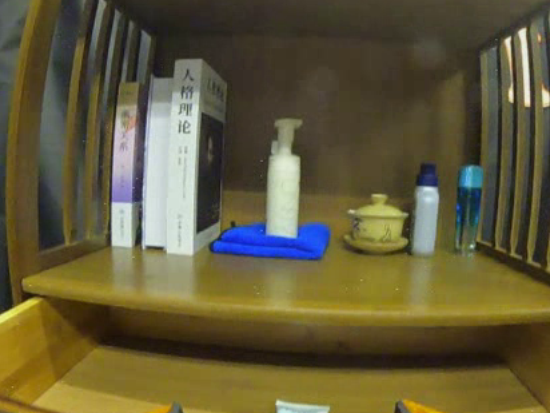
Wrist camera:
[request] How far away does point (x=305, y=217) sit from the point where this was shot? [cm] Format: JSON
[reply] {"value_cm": 67.5}
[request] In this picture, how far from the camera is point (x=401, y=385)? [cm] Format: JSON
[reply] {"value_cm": 39.3}
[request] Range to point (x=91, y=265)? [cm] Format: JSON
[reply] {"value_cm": 43.8}
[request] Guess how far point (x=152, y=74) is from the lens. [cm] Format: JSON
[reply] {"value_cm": 66.4}
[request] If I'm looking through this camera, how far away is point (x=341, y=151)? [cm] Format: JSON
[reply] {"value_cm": 66.1}
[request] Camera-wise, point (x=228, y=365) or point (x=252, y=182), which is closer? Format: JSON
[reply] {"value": "point (x=228, y=365)"}
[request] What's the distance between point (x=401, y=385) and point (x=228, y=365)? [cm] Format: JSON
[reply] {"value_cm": 18.1}
